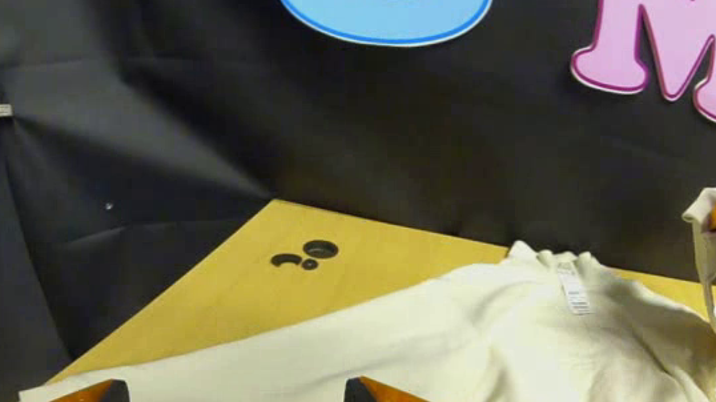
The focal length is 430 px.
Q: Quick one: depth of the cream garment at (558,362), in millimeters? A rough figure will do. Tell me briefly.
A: Somewhere near 441mm.
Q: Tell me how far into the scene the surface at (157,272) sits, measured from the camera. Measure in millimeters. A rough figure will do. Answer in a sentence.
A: I'd say 716mm.
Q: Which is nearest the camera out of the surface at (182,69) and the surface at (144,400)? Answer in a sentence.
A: The surface at (144,400) is closer to the camera.
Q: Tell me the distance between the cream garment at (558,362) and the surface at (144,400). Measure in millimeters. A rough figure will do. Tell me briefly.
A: About 458mm apart.
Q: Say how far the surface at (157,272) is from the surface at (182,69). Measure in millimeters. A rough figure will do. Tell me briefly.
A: roughly 421mm
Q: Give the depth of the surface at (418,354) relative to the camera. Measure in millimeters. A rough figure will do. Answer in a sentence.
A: It's about 451mm away.
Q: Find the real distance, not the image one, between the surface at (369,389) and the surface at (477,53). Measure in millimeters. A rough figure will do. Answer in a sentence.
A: It's about 491mm.
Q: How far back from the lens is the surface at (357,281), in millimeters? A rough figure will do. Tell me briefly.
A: Maybe 570mm.
